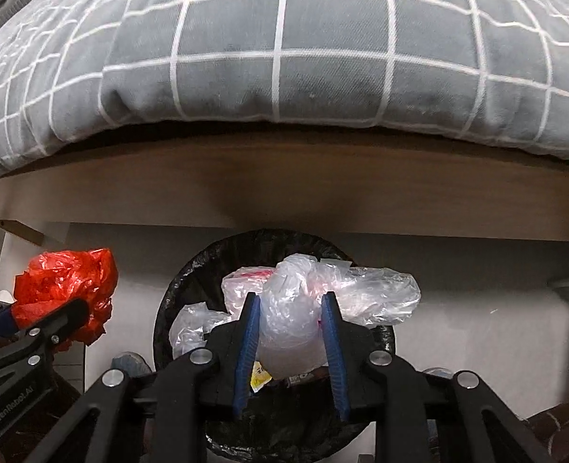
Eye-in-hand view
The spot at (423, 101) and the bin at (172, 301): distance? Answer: 13 inches
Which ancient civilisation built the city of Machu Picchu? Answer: Machu Picchu was built by the Inca civilisation.
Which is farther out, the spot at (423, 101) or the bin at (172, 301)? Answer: The bin at (172, 301)
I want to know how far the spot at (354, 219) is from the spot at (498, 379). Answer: 21 inches
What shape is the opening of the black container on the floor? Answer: Round, roughly circular.
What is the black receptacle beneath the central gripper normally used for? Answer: It is normally used for collecting rubbish.
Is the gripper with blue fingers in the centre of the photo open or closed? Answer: The gripper is partly open, with its two fingers apart on either side of the clear plastic.
